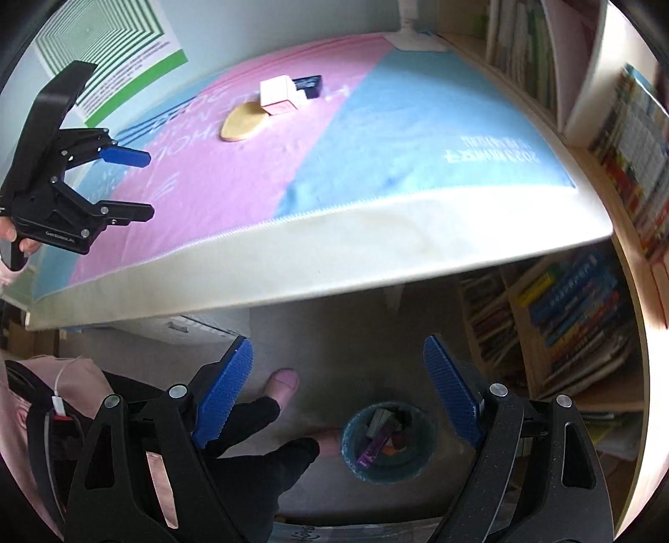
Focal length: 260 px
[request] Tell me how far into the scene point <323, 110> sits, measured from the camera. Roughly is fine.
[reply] 0.29 meters.
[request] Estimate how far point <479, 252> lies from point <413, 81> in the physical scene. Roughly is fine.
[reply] 0.29 meters.
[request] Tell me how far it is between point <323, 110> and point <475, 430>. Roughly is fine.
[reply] 0.35 meters.
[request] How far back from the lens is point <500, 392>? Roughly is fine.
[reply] 0.07 meters.
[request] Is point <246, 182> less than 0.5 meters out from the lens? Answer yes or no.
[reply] Yes.
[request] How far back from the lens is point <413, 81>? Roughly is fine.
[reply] 0.30 meters.
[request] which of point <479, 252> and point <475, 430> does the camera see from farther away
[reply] Point <479, 252>.
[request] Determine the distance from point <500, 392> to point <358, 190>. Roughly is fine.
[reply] 0.20 meters.
